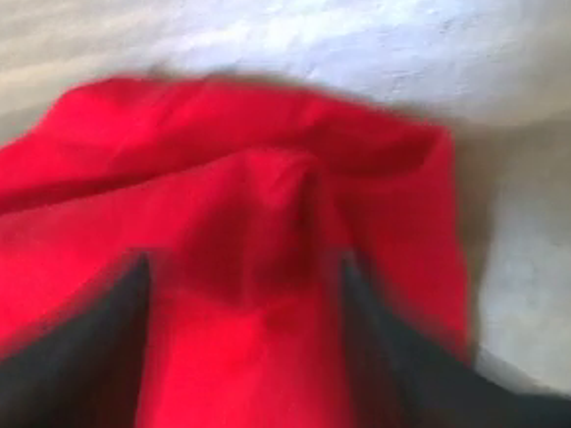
Q: quick q: the spot at [405, 258] under 12 cm from the cam?
A: No
Q: From this vantage point, how far off is the spot at [114, 144]? (Unit: centimetres) Roughly is fine.
A: Estimated at 20 cm.
Q: What's the 3D distance the spot at [434, 87] to the spot at [305, 71]? (Unit: centimetres) Roughly is fine.
A: About 3 cm apart.
